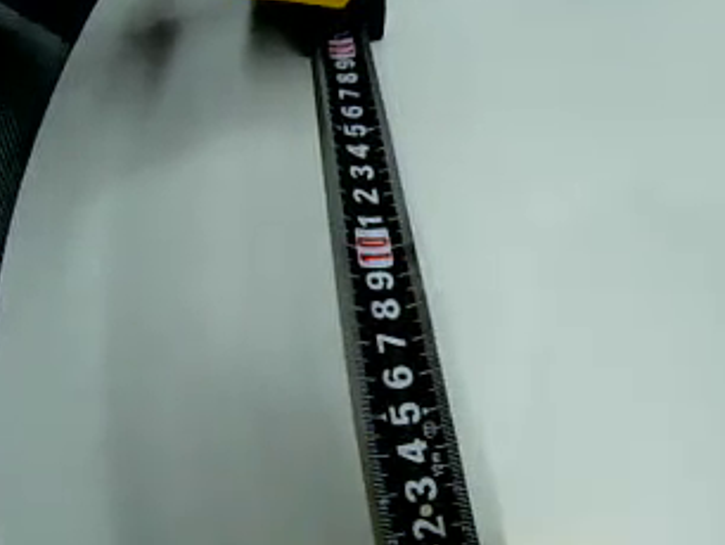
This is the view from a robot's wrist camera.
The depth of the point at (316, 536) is 0.13m.
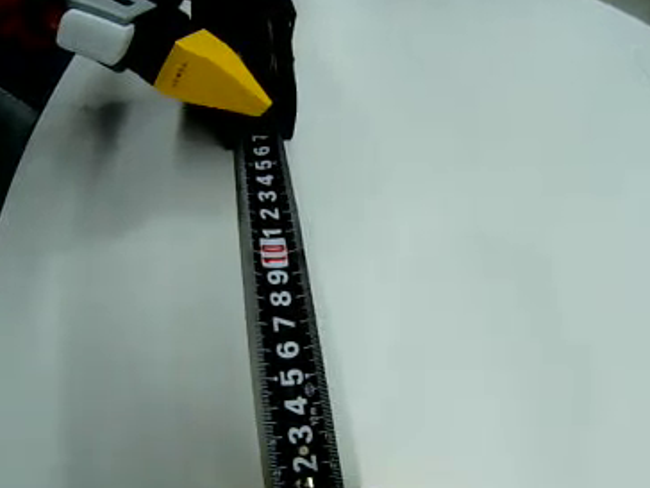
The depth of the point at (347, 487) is 0.11m.
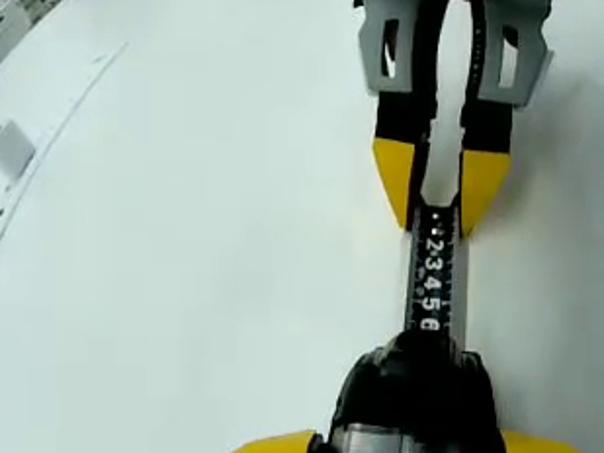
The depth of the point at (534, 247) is 0.19m.
